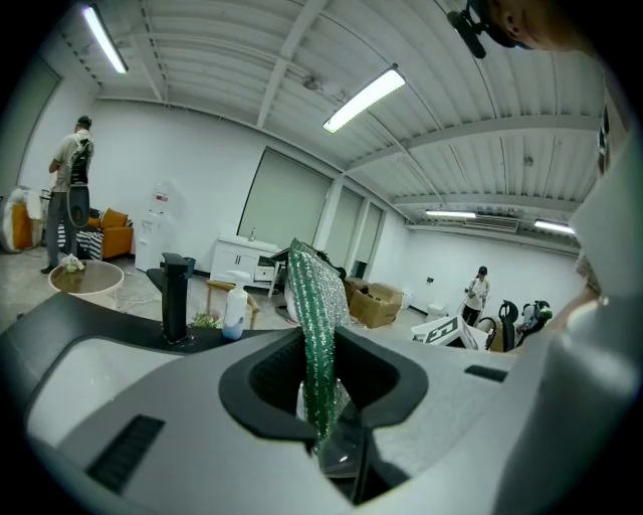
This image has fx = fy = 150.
Question: Guess how far the spot at pixel (269, 207) is from the lens. [metres]
Answer: ~2.66 metres

Question: Relative to the camera, is the cloth at (316, 342) farther off than the spot at pixel (252, 205)?
Answer: No

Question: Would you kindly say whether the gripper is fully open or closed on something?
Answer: The gripper is closed on a shiny green and silver item.

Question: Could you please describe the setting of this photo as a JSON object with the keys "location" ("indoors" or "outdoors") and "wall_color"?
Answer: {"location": "indoors", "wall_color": "white"}

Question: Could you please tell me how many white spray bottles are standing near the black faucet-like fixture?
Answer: There is one white spray bottle near the black fixture.

